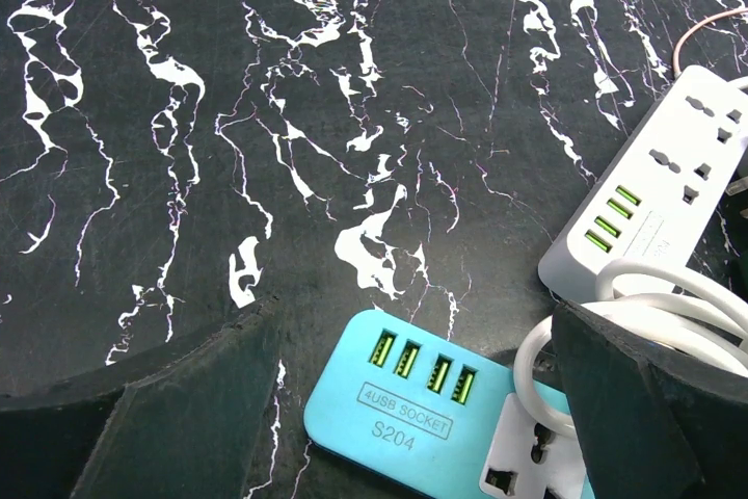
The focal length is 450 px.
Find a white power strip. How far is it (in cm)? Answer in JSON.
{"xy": [642, 215], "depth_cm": 19.9}
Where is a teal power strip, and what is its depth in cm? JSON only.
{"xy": [409, 394], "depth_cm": 15.1}
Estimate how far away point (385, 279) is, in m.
0.200
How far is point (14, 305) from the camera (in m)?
0.171
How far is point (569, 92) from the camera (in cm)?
26.8
